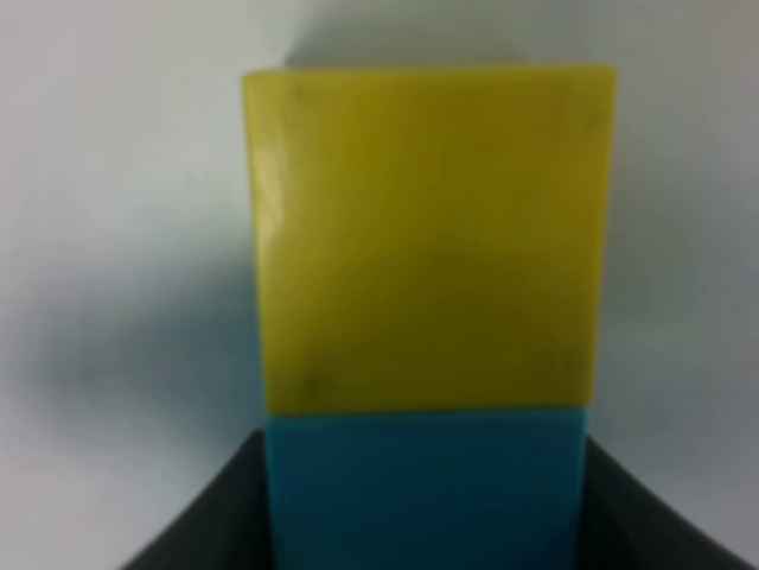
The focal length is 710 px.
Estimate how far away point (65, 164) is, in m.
0.12
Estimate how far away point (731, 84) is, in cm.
11.0
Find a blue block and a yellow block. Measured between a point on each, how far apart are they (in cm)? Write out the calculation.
Blue block: pixel (427, 487), depth: about 9.6 cm
Yellow block: pixel (427, 238), depth: about 8.7 cm
Difference across the image: about 3.3 cm
Depth difference = 9.6 - 8.7 = 0.9 cm
Distance = sqrt(difference across the image^2 + depth difference^2) = sqrt(3.3^2 + 0.9^2) = 3.4 cm
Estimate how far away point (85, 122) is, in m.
0.11
